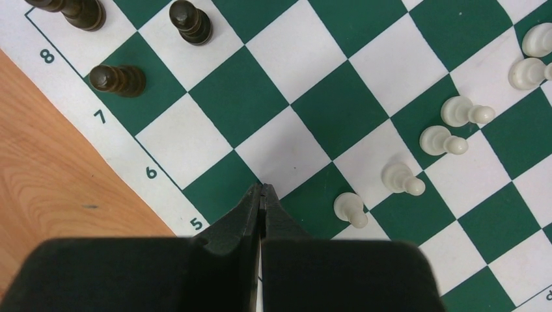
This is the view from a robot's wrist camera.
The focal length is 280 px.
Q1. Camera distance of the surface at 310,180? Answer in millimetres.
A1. 151 millimetres.

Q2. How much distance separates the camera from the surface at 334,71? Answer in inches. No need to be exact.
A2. It's roughly 6 inches from the lens.

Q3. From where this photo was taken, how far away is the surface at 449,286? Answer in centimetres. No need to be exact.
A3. About 16 centimetres.

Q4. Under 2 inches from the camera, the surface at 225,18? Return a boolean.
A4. False

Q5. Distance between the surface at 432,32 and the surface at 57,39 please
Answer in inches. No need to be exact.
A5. Best guess: 7 inches.

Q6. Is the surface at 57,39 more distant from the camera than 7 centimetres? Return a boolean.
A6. True

